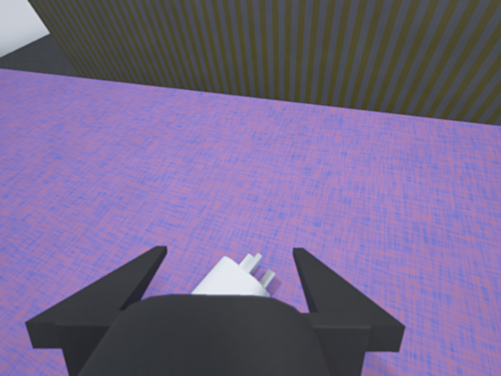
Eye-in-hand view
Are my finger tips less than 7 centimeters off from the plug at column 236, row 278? Yes
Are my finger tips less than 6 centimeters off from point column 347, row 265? No
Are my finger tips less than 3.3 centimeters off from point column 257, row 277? No
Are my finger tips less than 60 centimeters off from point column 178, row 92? Yes
